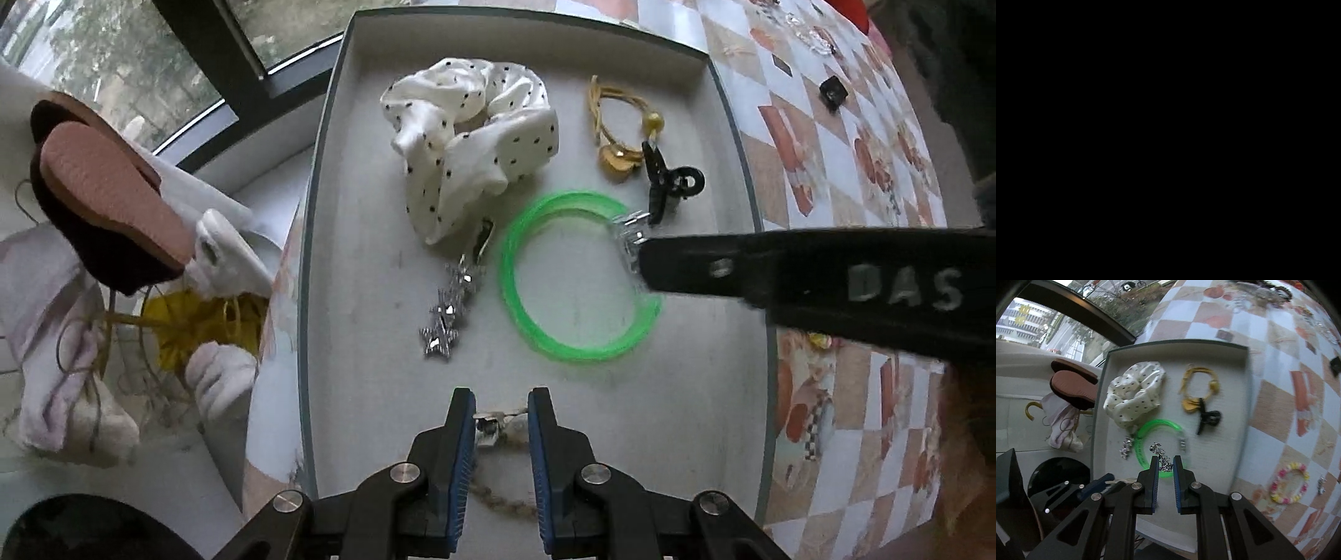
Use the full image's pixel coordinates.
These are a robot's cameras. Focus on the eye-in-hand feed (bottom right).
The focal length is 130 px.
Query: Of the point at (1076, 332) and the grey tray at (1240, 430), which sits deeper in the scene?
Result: The point at (1076, 332) lies farther out.
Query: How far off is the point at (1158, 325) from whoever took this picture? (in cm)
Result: It's roughly 18.8 cm from the lens.
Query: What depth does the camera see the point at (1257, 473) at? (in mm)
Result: I'd estimate 133 mm.
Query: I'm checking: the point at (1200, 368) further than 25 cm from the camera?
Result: Nope.
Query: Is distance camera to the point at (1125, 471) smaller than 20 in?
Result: Yep.
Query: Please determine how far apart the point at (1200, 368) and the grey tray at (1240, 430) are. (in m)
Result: That's roughly 0.095 m.
